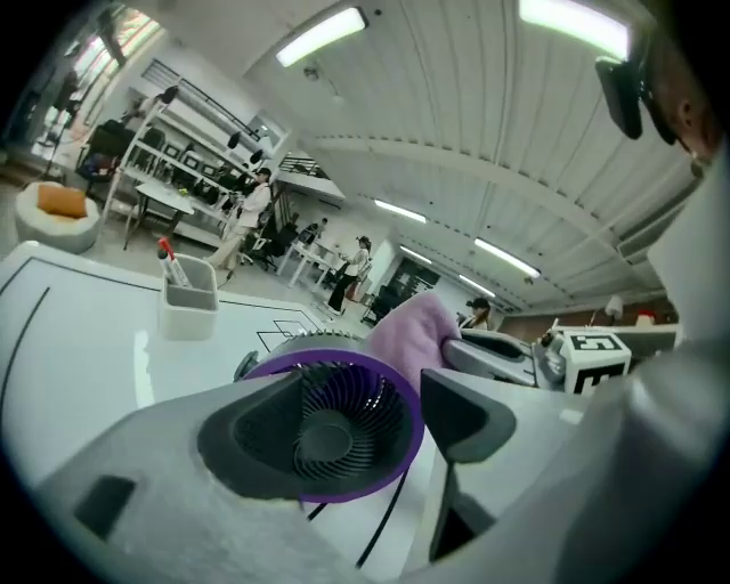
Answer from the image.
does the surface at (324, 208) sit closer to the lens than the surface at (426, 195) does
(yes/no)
no
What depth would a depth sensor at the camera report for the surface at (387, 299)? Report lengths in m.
About 4.05 m from the camera.
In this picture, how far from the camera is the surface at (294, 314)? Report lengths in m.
Somewhere near 0.54 m.
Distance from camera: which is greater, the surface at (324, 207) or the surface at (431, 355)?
The farther one is the surface at (324, 207).
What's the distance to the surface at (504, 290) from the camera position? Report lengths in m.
Roughly 4.32 m.
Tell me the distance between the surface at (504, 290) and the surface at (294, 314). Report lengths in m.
Around 5.78 m.
